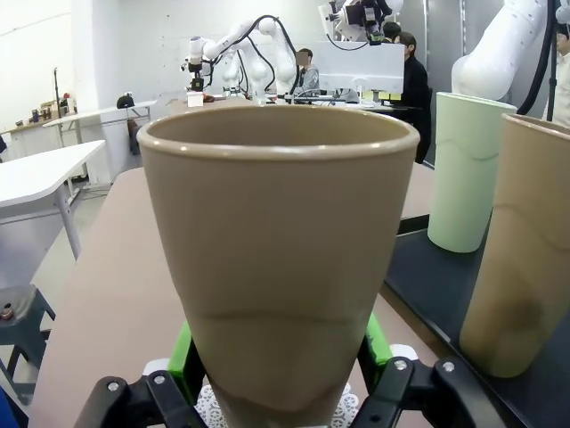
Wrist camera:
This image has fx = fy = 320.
The surface at x=305, y=91 is more remote from the camera than the surface at x=500, y=300 by 211.3 cm.
Comparing the surface at x=403, y=389 with the surface at x=37, y=54, the object at greater depth is the surface at x=37, y=54.
Measured in 3D, the distance from the surface at x=146, y=407 to the surface at x=305, y=91 is 240.4 cm.
When the surface at x=146, y=407 and the surface at x=436, y=42 are compared by camera distance, the farther is the surface at x=436, y=42.
Measured in 3D, the distance from the surface at x=444, y=269 to the surface at x=500, y=300 is 12.9 cm.
Seen from the camera, the surface at x=444, y=269 lies at a depth of 27.7 cm.
